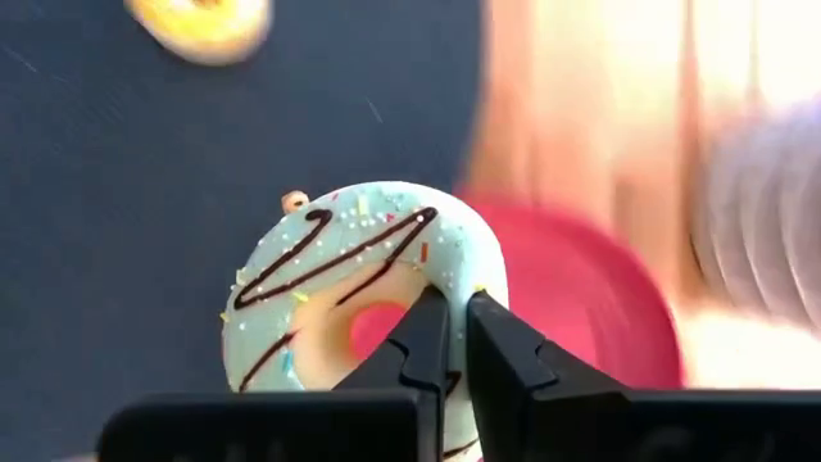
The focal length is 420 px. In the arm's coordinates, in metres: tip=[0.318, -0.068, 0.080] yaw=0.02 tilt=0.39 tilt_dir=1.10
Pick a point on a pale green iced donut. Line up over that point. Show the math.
Pale green iced donut: at (347, 289)
Where the gripper would land: (401, 269)
Gap right in the picture ≈ -0.028 m
Gap up in the picture ≈ 0.004 m
Picture right, in the arm's axes = (cos(yaw), sin(yaw)) = (cos(0.02), sin(0.02)) = (1.000, 0.020)
Picture up, in the arm's axes = (-sin(yaw), cos(yaw)) = (-0.020, 1.000)
Move = gap right × picture right + gap up × picture up = -0.028 × (1.000, 0.020) + 0.004 × (-0.020, 1.000) = (-0.028, 0.003) m
Target = tip + move = (0.318, -0.068) + (-0.028, 0.003) = (0.290, -0.065) m
Distance to move = √((-0.028)² + 0.003²) = 0.028 m
Already lined up (within 0.02 m)? 0.028 ≥ 0.02, so no
